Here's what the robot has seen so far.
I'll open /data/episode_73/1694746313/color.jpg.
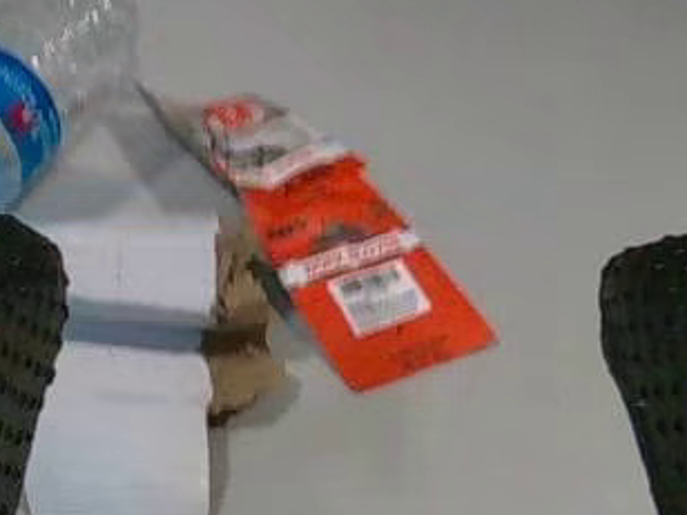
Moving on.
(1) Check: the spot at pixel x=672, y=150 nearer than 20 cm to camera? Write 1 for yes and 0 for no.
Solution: 0
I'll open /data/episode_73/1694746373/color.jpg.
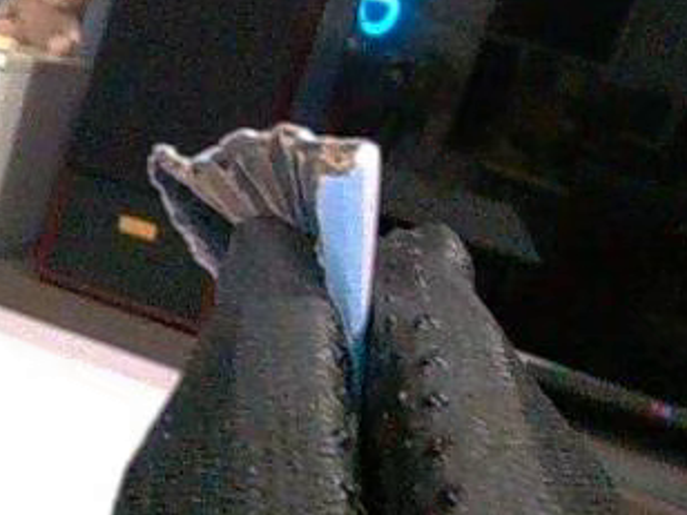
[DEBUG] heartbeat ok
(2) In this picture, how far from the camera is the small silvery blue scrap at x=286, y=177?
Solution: about 9.5 cm
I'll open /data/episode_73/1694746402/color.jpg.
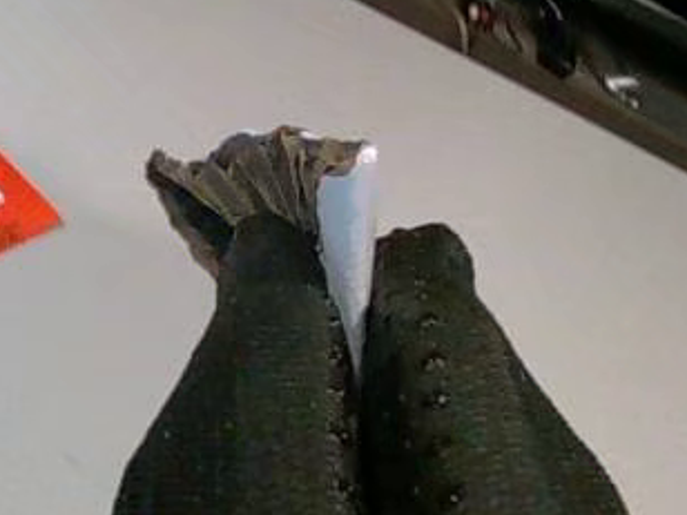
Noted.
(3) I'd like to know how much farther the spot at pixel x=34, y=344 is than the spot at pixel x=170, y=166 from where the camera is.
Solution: about 15.0 cm
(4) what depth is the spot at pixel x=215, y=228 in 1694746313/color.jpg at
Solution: about 26.3 cm
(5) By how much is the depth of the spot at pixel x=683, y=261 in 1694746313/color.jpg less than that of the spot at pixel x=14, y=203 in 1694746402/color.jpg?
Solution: 20.9 cm
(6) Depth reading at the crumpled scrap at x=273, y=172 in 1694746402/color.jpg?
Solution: about 9.4 cm
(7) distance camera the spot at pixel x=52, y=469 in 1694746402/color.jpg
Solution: about 23.6 cm
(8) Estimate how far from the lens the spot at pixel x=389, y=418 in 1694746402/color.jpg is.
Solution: about 7.0 cm
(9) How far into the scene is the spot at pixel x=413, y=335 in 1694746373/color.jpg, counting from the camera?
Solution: about 7.4 cm
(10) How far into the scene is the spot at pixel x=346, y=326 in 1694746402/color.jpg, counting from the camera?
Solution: about 8.0 cm
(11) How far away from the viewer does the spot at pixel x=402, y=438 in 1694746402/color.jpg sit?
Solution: about 6.8 cm
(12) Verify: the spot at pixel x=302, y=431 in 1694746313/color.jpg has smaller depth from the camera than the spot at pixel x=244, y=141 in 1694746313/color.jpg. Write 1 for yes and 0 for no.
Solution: 1
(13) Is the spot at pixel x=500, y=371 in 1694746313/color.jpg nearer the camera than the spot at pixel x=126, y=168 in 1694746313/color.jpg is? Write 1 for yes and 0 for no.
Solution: 1
